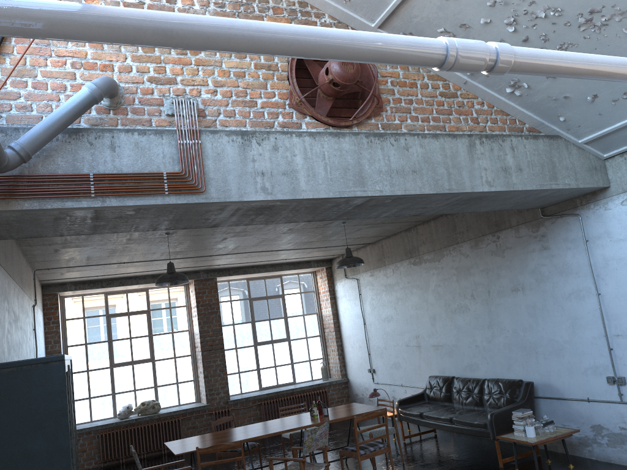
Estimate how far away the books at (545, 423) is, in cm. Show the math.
Opposite edges: (535, 422), (554, 423)
Actual span ≈ 26.5 cm
Apparent span = √((554 - 535)² + (423 - 422)²) = 19 px
Focal length ≈ 540 px
Distance = focal length · actual span / apparent span = 540 · 26.5 / 19 = 753.2 cm
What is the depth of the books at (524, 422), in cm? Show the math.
Opposite edges: (513, 422), (535, 421)
Actual span ≈ 29.8 cm
Apparent span = √((535 - 513)² + (422 - 421)²) = 22 px
Distance = focal length · actual span / apparent span = 540 · 29.8 / 22 = 731.5 cm
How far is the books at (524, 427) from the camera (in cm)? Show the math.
Opposite edges: (512, 425), (533, 427)
Actual span ≈ 28.5 cm
Apparent span = √((533 - 512)² + (427 - 425)²) = 21 px
Distance = focal length · actual span / apparent span = 540 · 28.5 / 21 = 732.9 cm
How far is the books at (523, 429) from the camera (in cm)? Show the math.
Opposite edges: (513, 428), (534, 428)
Actual span ≈ 28.5 cm
Apparent span = 534 - 513 = 21 px
Distance = focal length · actual span / apparent span = 540 · 28.5 / 21 = 732.9 cm
